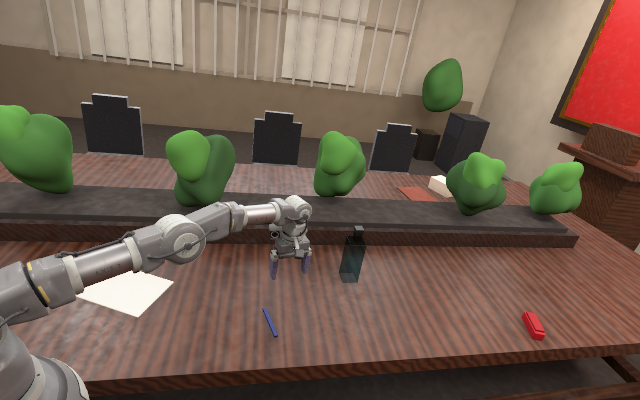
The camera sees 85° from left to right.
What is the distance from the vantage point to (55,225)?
145.6cm

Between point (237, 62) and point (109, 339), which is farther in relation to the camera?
point (237, 62)

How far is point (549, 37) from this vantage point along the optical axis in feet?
16.404

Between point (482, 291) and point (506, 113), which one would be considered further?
point (506, 113)

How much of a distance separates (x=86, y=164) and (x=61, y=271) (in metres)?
1.886

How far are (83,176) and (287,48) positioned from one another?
400.6 centimetres

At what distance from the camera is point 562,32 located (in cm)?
479.9

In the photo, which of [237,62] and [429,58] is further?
[429,58]

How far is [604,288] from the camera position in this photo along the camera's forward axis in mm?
1780

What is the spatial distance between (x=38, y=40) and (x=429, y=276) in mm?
5854

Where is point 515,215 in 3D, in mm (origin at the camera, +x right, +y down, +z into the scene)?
(1193, 95, 2135)

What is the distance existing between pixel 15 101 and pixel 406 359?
6.238 meters

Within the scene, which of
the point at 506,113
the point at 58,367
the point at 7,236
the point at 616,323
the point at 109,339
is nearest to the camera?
the point at 58,367

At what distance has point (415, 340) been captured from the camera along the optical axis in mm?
1291

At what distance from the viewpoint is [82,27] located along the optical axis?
4.738m

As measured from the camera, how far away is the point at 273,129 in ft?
10.672

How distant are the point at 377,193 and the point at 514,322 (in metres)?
1.190

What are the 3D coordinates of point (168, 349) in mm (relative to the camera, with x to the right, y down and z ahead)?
(-481, 474, 1110)

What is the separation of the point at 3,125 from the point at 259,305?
1.191 metres

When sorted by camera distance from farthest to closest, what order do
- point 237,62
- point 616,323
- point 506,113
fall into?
point 506,113 > point 237,62 > point 616,323

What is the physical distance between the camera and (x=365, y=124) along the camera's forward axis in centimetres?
608.0

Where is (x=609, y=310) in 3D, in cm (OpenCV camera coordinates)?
(134.3, 51.3, 162.3)

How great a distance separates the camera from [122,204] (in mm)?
1605
